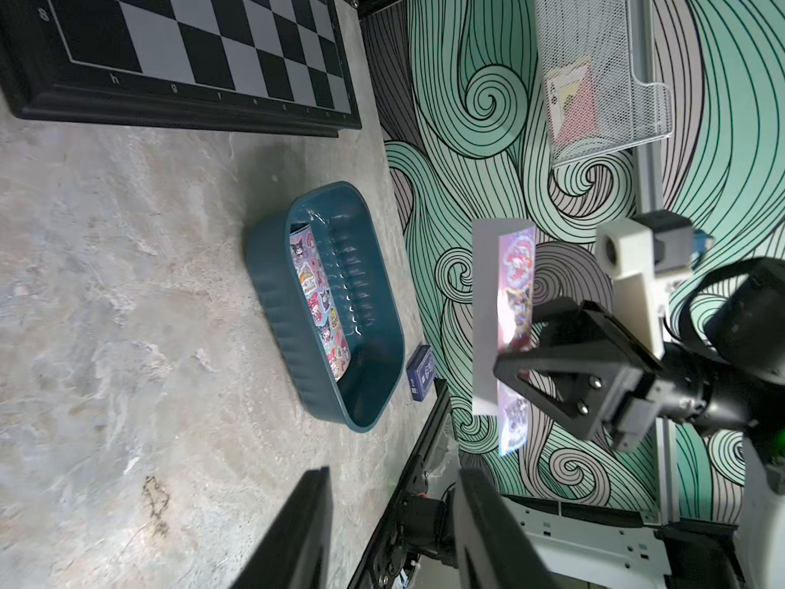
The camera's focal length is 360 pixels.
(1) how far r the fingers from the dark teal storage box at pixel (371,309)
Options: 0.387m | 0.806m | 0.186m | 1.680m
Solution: 0.387m
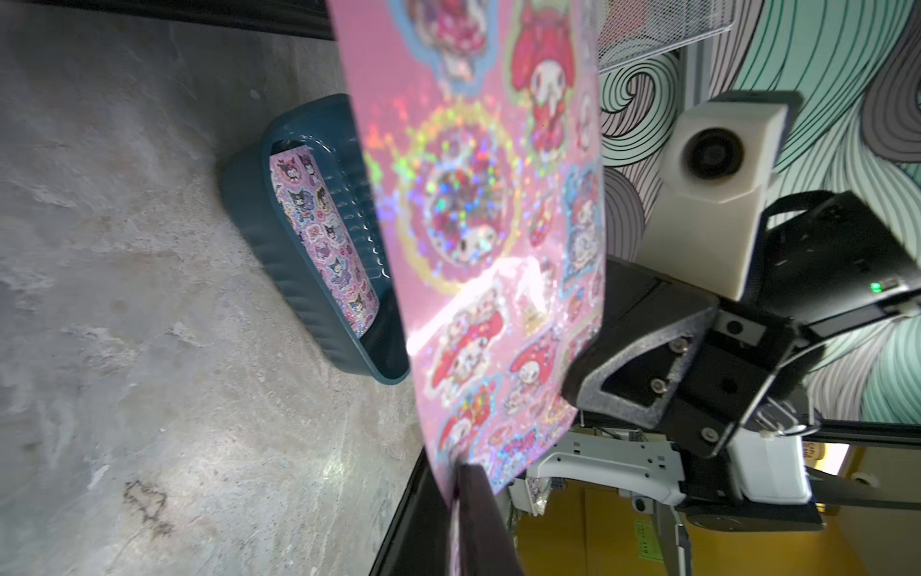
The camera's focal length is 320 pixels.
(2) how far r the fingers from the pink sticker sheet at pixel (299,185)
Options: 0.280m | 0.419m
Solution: 0.280m
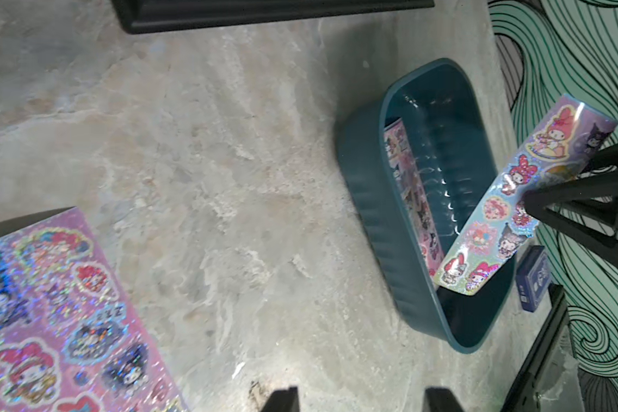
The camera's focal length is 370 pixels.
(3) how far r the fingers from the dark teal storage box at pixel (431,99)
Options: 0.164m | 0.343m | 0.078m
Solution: 0.343m
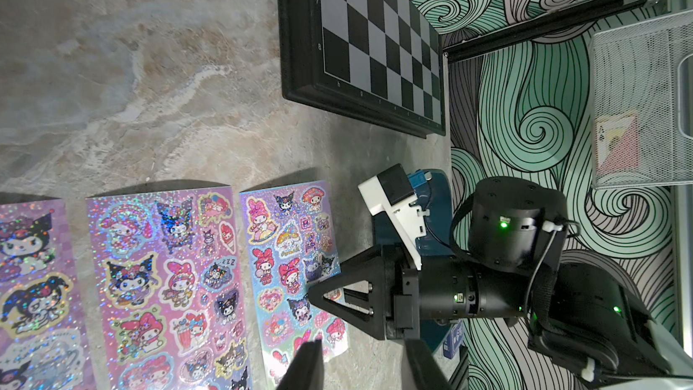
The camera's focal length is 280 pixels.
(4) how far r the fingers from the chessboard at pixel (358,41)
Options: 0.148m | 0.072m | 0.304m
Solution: 0.304m
